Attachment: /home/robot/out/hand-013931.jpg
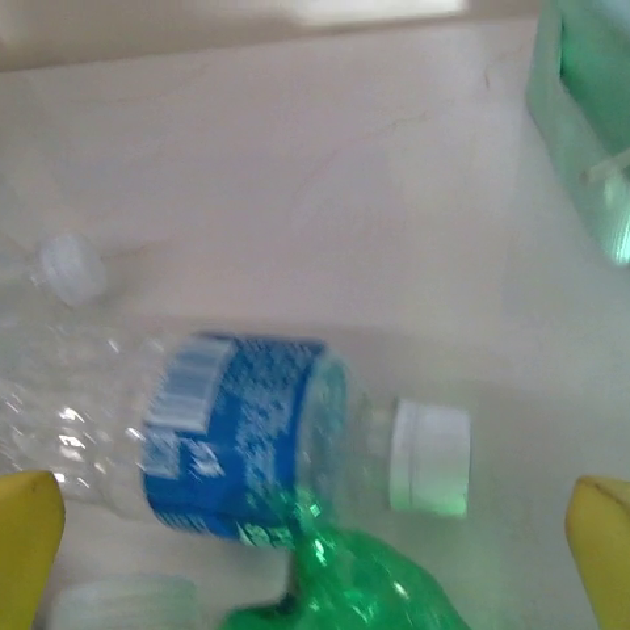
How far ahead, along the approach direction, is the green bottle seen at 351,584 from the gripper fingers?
Around 0.3 inches
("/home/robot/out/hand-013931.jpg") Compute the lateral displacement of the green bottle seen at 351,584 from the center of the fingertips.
Right: 0.3 inches
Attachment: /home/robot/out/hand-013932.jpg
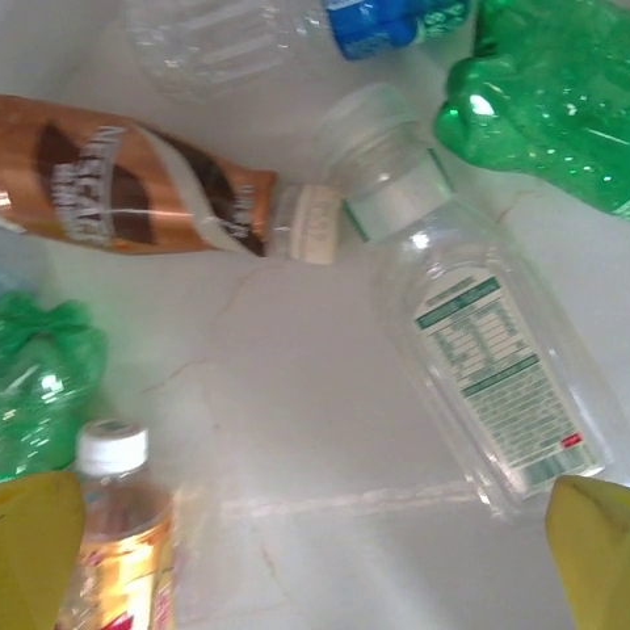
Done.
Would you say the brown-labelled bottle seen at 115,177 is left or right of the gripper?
Left
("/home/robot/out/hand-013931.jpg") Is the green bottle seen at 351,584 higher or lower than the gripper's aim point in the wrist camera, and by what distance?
Down: 1.4 inches
